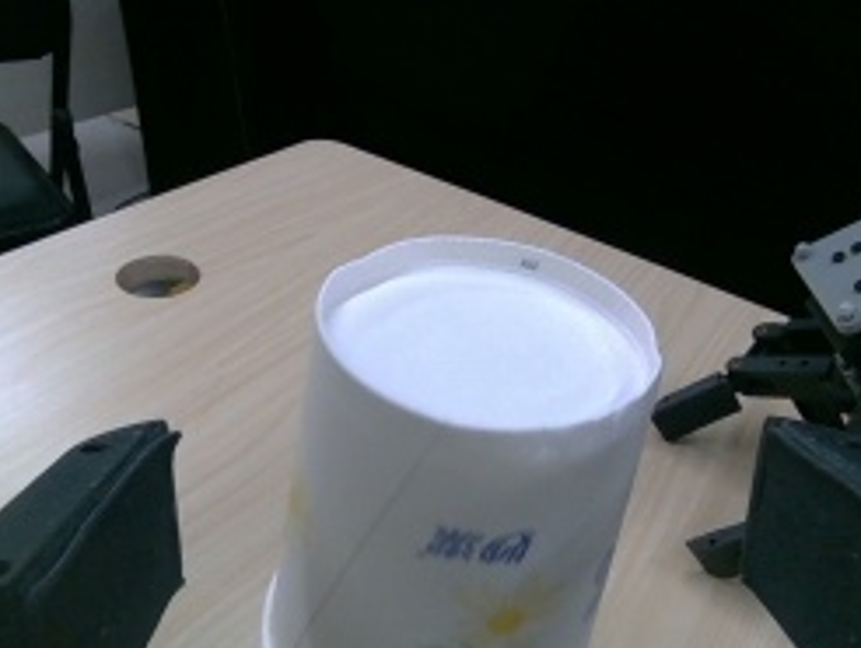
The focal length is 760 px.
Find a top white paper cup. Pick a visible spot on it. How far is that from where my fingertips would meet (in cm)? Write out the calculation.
Where the fingertips would meet: at (453, 464), depth ~ 11.4 cm
Top white paper cup: at (484, 376), depth ~ 11.4 cm
Forward = object depth - fingertip depth = 11.4 - 11.4 = 0.0 cm
Right of the fingertips ~ 0.5 cm
Down from the fingertips ~ -1.3 cm
Total distance = sqrt(forward**2 + right**2 + down**2) = sqrt(0.0**2 + 0.5**2 + (-1.3)**2) = 1.4 cm
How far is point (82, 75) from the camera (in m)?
1.62
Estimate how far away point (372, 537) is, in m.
0.11
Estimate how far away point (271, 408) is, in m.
0.38
